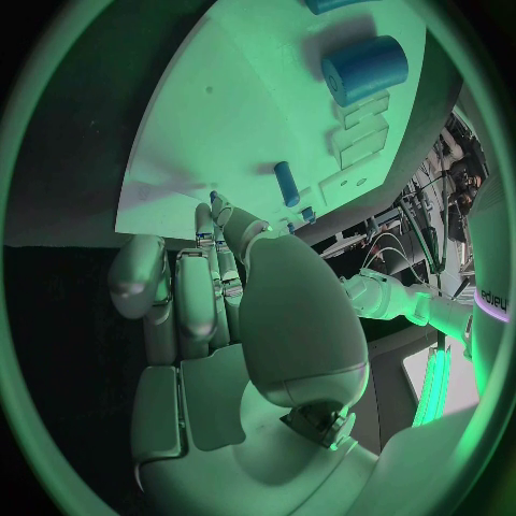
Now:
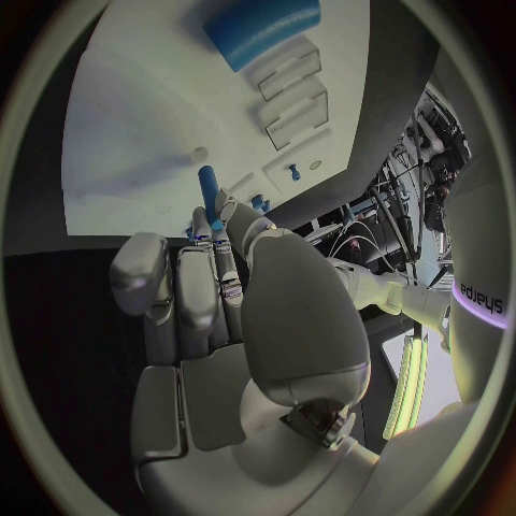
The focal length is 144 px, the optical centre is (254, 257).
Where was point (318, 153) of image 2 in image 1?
[366, 172]
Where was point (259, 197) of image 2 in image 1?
[310, 209]
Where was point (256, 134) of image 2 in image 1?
[324, 154]
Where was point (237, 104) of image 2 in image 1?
[319, 127]
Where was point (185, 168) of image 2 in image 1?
[259, 176]
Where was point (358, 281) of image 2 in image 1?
[390, 291]
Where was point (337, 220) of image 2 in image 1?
[360, 231]
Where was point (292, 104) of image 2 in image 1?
[363, 135]
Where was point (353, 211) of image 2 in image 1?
[377, 222]
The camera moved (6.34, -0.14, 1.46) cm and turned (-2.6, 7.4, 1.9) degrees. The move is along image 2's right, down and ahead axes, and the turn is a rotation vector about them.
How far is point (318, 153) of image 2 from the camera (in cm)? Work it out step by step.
Same point in image 1: (366, 172)
Lens distortion: too large to triangulate
Estimated depth ≈ 19.7 cm
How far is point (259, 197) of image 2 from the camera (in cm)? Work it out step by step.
Same point in image 1: (310, 209)
Lens distortion: too large to triangulate
Estimated depth ≈ 26.3 cm
